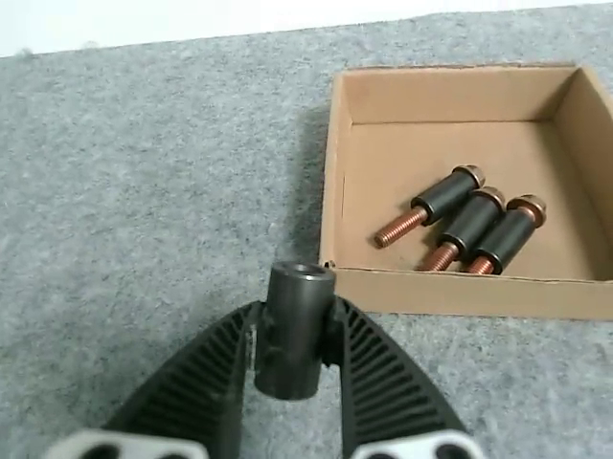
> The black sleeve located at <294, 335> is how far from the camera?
Roughly 118mm.
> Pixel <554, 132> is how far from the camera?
Roughly 285mm.
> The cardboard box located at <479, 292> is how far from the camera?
Roughly 188mm.
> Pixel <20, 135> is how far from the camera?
Roughly 328mm.
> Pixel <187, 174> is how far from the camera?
Roughly 286mm.
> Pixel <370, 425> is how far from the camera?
Roughly 82mm.
